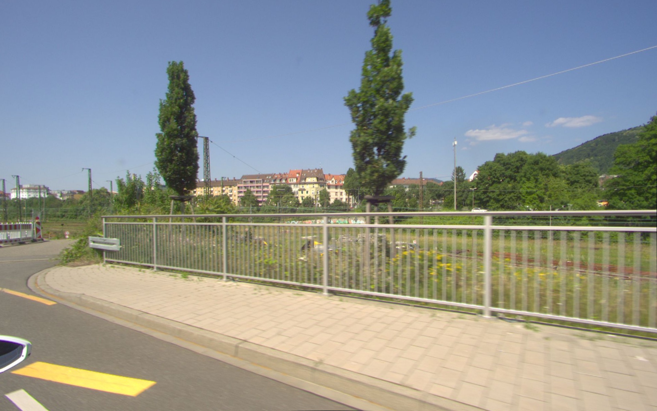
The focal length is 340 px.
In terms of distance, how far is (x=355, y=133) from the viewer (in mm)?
7061

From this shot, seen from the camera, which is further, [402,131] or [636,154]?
[636,154]

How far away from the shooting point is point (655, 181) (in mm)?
64974

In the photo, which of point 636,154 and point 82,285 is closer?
point 82,285

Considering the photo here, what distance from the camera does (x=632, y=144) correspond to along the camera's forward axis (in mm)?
66384

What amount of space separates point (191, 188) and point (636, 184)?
85.7 meters

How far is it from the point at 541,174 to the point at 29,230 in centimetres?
8617

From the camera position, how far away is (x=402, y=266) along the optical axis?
705cm

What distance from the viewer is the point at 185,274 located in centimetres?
724

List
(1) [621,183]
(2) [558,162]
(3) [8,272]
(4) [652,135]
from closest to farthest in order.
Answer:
(3) [8,272]
(4) [652,135]
(1) [621,183]
(2) [558,162]

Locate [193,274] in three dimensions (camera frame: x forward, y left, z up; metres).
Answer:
(7.58, 3.05, -1.36)

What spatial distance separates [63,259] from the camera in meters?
10.1

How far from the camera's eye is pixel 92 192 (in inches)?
2809

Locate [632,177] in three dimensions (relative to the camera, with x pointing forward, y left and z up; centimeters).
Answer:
(6337, -5731, 620)

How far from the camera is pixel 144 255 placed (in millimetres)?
8515

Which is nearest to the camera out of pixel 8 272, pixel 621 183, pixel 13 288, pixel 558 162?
pixel 13 288

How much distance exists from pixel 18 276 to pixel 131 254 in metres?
2.28

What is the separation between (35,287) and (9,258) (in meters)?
6.04

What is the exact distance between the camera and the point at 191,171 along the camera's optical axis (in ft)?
35.9

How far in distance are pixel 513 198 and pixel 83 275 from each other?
271 feet

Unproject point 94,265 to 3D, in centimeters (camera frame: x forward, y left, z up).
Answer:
(915, 638, -140)

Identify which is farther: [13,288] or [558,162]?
[558,162]

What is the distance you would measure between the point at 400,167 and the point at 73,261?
9695 mm
